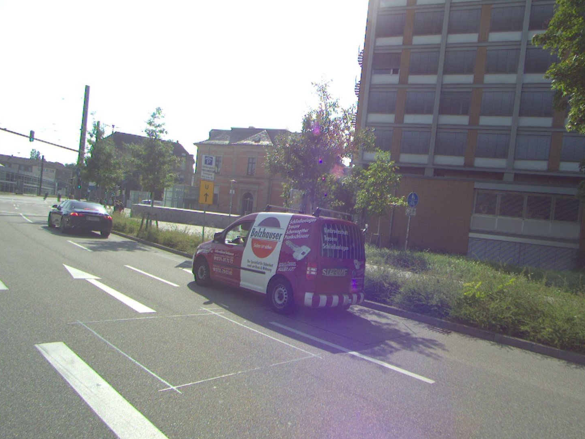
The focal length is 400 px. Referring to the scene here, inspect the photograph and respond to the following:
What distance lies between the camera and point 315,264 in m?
6.60

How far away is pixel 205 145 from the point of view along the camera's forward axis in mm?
60646

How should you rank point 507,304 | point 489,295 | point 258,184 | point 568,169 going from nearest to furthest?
point 507,304, point 489,295, point 568,169, point 258,184

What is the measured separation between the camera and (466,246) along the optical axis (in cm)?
2337

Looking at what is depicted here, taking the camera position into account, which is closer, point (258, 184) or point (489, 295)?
point (489, 295)

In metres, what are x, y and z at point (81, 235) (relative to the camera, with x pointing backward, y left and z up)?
(-18.25, 9.12, -0.69)

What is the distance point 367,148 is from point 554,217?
17.0 m

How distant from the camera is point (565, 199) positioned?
2128 cm

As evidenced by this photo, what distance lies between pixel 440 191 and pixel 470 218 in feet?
7.75

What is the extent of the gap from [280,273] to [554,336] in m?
4.67

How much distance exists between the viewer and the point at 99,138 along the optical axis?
96.4ft

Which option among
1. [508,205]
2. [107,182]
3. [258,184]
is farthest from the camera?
[258,184]

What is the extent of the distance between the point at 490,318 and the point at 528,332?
0.65 m

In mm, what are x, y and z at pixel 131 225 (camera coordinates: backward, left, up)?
(-20565, 7933, -295)

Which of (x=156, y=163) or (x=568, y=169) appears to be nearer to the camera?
(x=156, y=163)

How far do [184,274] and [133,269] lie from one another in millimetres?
1206

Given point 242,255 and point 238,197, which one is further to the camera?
point 238,197

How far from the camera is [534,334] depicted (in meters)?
6.27

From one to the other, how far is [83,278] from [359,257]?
5.53m

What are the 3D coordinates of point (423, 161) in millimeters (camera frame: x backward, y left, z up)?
(-36664, -12268, 5259)

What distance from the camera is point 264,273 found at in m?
7.45

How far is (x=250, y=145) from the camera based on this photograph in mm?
56358

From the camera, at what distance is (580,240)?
2059cm
